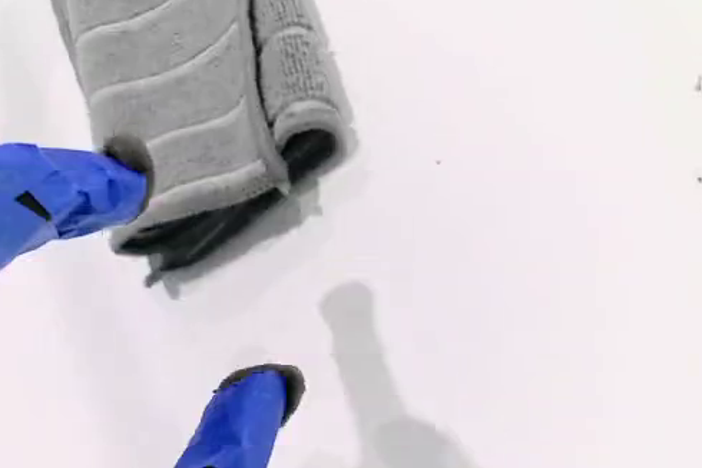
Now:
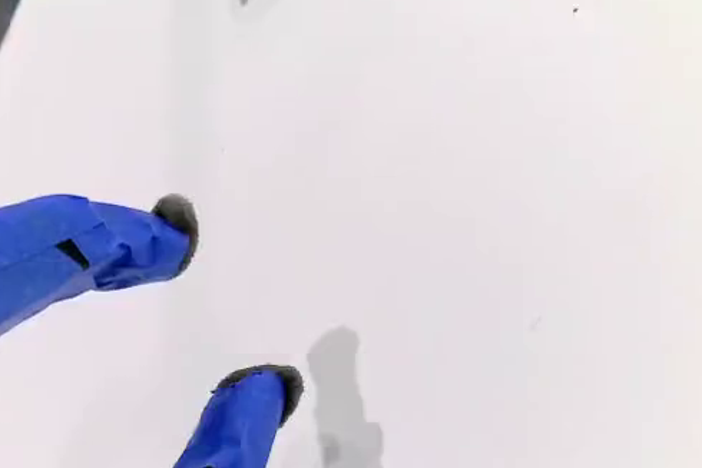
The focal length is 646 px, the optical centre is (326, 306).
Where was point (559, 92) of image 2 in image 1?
[423, 191]
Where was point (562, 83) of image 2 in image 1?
[424, 185]
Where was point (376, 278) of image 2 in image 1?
[313, 349]
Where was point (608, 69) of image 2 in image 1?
[456, 174]
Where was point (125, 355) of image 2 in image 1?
[70, 456]
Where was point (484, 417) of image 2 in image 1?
[433, 441]
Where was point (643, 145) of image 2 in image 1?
[496, 229]
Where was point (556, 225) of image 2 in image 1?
[448, 292]
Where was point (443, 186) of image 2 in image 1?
[350, 269]
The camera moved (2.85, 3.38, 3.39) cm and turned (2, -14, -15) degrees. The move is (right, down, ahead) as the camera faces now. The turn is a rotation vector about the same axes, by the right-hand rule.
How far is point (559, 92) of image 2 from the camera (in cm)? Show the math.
Match in image 1: (423, 191)
Lens distortion: small
Without the rotation = (423, 191) rotated by (-2, 14, 15) degrees = (618, 259)
Shift in y = 259 - 92 = 167 px
Pixels from centre = 259 - 306 = -47 px
Depth = (focal length * move down - pixels from centre * move ahead) / shift = (646 * 3.38 - (-47) * 3.39) / 167 = (2183.48 - (-159.33)) / 167 = 2342.81 / 167 = 14.0 cm
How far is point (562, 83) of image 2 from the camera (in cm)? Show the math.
Match in image 1: (424, 185)
Lens distortion: small
Without the rotation = (424, 185) rotated by (-2, 14, 15) degrees = (620, 253)
Shift in y = 253 - 83 = 170 px
Pixels from centre = 253 - 306 = -53 px
Depth = (focal length * move down - pixels from centre * move ahead) / shift = (646 * 3.38 - (-53) * 3.39) / 170 = (2183.48 - (-179.67)) / 170 = 2363.15 / 170 = 13.9 cm
